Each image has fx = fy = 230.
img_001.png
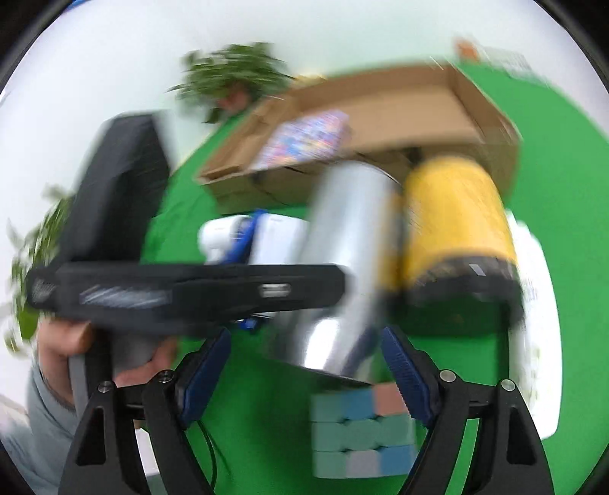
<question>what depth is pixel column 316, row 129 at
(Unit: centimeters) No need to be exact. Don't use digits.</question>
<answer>Thirty-six centimetres.</answer>
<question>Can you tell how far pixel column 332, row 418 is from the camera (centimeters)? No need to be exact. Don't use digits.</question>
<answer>Thirteen centimetres.</answer>
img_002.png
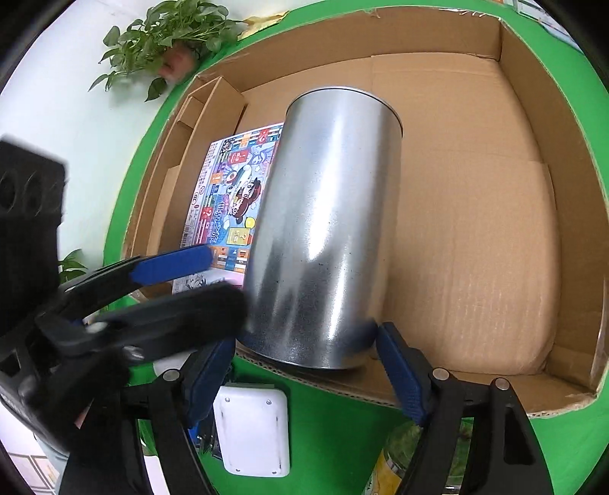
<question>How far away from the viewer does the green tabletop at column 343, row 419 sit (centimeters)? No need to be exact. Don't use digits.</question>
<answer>Fifteen centimetres.</answer>
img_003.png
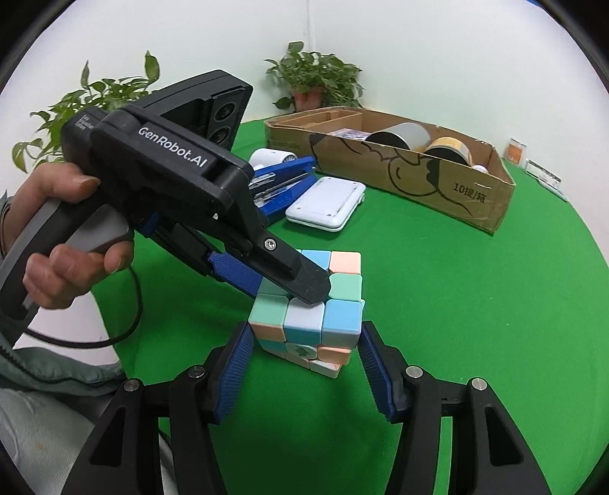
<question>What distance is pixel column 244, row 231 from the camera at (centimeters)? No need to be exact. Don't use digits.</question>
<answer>Ten centimetres.</answer>
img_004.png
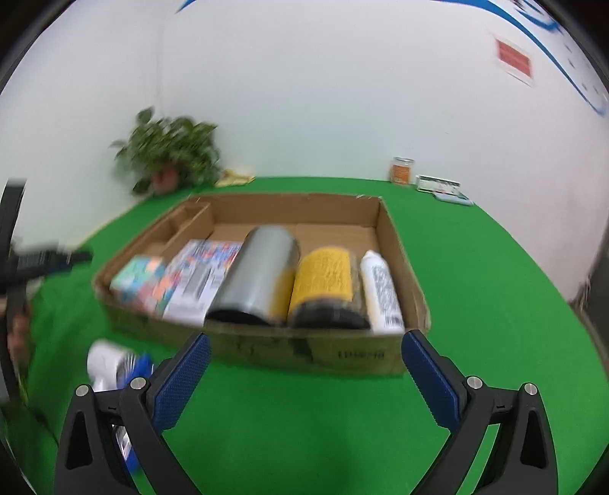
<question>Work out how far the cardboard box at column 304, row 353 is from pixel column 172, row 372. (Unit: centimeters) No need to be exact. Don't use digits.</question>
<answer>Fourteen centimetres.</answer>
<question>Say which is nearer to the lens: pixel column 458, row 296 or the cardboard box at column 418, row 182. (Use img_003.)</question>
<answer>Pixel column 458, row 296.</answer>
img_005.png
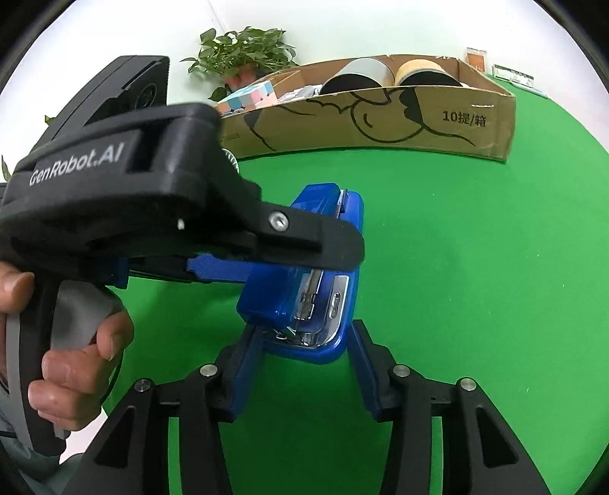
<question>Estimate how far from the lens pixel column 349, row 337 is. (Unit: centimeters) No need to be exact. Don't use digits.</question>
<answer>Twelve centimetres.</answer>
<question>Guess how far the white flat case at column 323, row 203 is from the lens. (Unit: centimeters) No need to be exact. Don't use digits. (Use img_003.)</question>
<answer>Twenty-six centimetres.</answer>
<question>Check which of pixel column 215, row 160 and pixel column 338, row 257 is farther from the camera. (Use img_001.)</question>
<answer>Pixel column 215, row 160.</answer>
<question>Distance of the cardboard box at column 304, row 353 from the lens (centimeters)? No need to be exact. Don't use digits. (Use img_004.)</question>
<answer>Twenty centimetres.</answer>
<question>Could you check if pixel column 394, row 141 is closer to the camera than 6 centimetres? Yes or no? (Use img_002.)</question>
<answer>No.</answer>
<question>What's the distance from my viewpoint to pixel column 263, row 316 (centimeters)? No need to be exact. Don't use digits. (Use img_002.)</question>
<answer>Ten centimetres.</answer>
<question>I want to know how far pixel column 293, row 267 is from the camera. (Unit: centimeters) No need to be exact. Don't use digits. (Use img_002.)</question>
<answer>Ten centimetres.</answer>
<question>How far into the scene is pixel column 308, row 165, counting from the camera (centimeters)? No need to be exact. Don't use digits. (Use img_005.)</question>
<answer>Twenty-five centimetres.</answer>
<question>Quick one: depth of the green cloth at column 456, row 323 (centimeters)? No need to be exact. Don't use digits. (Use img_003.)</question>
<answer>Sixteen centimetres.</answer>
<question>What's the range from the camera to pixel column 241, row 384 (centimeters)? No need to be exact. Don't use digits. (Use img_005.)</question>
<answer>Eight centimetres.</answer>
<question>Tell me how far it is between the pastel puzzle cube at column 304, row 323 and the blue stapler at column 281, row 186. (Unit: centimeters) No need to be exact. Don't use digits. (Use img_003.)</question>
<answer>Twenty-one centimetres.</answer>
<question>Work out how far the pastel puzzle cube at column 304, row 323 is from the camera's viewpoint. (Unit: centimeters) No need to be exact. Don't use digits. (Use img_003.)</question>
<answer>Twelve centimetres.</answer>
